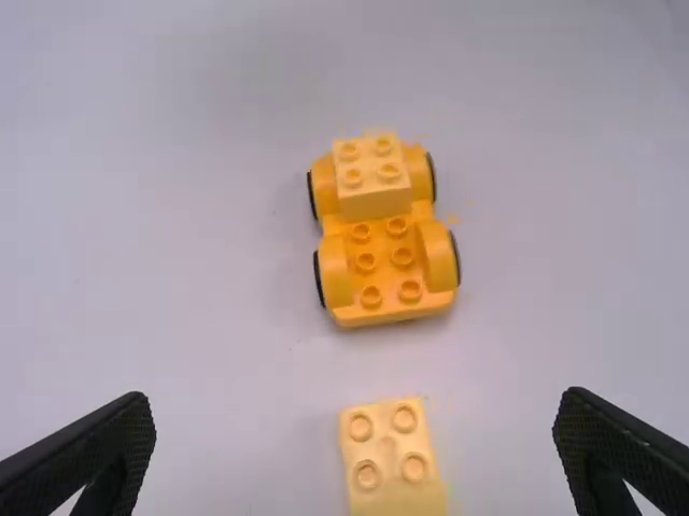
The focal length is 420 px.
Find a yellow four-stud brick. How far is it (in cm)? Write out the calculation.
Position in the image: (392, 493)
Opposite edges: (345, 467), (433, 455)
Span in pixels = sqrt((433 - 345)^2 + (467 - 455)^2) = 89 px
True span ≈ 3.1 cm
Depth = focal length * true span / span in pixels = 420 * 3.1 / 89 = 14.6 cm
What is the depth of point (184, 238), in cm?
22.3
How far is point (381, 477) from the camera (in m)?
0.14
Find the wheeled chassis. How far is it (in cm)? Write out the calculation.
Position in the image: (384, 246)
Opposite edges: (368, 134), (395, 322)
Span in pixels = sqrt((395 - 368)^2 + (322 - 134)^2) = 190 px
True span ≈ 8.8 cm
Depth = focal length * true span / span in pixels = 420 * 8.8 / 190 = 19.5 cm
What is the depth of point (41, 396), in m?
0.19
